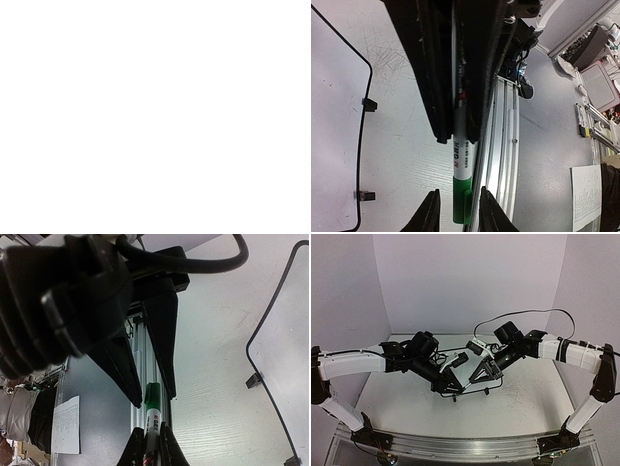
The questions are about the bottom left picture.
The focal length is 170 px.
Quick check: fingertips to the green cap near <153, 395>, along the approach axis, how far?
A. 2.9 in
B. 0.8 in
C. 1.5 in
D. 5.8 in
C
